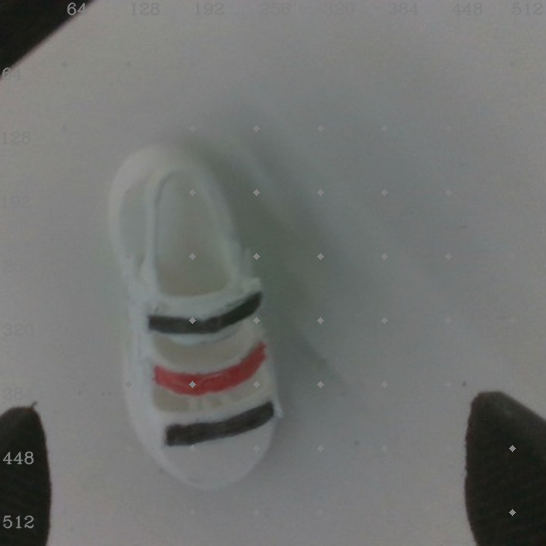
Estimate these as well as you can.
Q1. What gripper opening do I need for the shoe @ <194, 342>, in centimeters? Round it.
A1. about 5 cm

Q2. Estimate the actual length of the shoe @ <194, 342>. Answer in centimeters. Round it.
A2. about 14 cm

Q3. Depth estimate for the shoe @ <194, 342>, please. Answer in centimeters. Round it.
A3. about 26 cm

